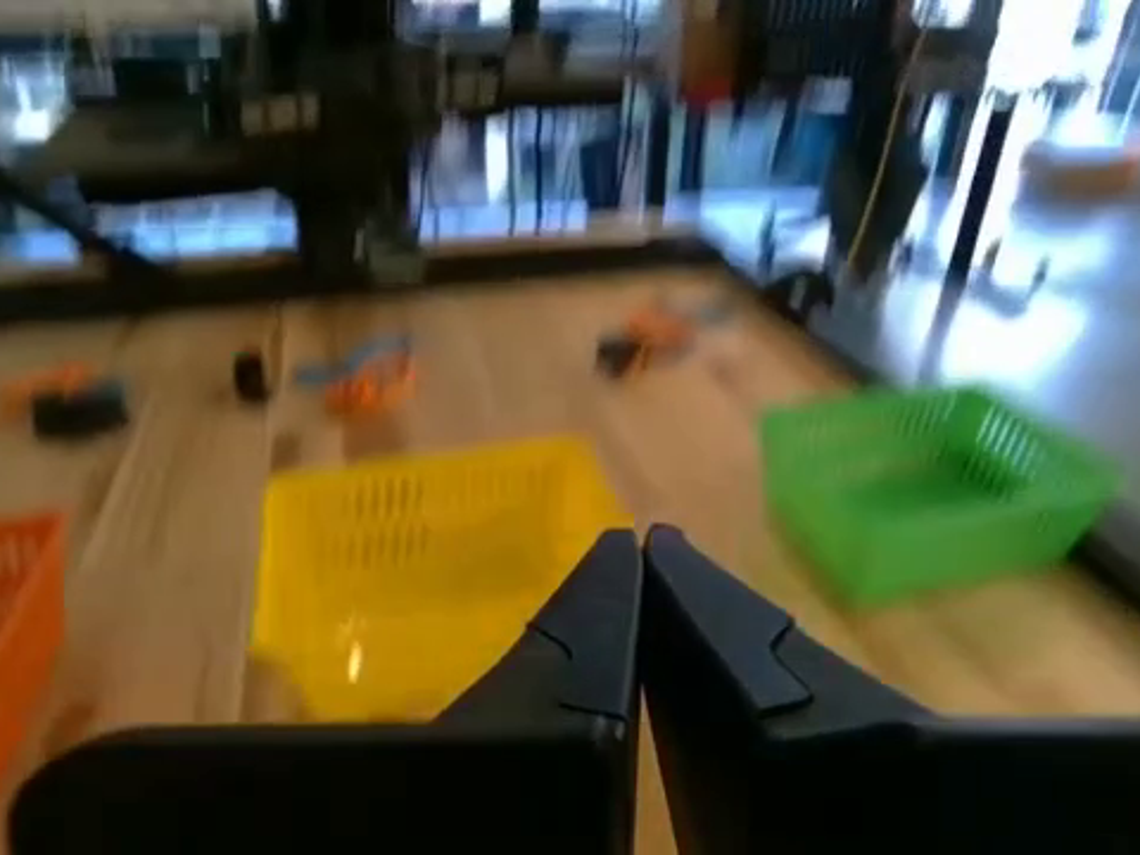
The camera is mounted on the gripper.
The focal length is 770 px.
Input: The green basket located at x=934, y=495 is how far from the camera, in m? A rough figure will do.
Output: The depth is 0.44 meters.
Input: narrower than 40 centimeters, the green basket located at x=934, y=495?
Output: Yes
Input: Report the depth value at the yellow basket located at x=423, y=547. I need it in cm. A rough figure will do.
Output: Maybe 39 centimeters.
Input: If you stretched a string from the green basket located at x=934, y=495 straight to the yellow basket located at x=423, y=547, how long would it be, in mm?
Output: Around 289 millimeters.
